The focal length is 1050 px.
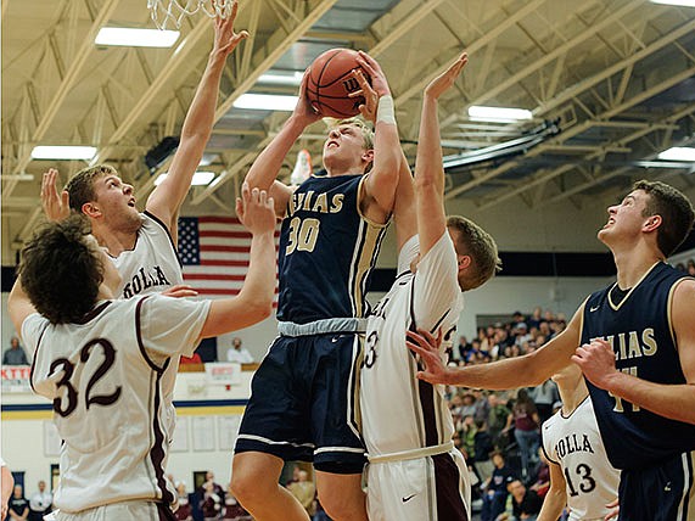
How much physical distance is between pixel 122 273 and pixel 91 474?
128 cm

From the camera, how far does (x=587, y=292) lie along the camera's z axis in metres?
26.7

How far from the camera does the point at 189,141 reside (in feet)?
16.3

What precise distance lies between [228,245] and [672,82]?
10.8 m

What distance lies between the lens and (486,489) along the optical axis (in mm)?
16178

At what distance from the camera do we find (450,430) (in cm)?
458

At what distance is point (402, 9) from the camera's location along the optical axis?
1544 cm

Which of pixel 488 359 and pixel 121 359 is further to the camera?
pixel 488 359

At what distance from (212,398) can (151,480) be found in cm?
1747

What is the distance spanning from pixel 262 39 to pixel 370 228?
11335 millimetres

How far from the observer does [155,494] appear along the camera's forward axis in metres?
3.46

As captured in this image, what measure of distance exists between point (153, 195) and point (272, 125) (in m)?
14.5

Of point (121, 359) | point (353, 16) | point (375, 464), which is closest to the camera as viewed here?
point (121, 359)

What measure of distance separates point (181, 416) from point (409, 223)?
16202mm

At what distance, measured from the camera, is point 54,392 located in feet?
11.6

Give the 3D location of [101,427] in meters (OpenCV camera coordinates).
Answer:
(-0.81, 0.55, 3.47)

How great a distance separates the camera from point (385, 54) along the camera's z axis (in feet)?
57.1

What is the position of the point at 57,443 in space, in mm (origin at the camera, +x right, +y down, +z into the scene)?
(-5415, 3425, 19739)

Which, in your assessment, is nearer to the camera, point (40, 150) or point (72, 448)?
point (72, 448)

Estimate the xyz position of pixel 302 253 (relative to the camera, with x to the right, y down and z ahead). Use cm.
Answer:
(-20, -3, 477)

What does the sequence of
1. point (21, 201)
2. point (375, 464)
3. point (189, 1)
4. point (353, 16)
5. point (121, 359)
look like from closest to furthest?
point (121, 359), point (375, 464), point (189, 1), point (353, 16), point (21, 201)

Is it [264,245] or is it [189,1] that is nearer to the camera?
[264,245]

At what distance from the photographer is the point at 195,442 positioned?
2021cm
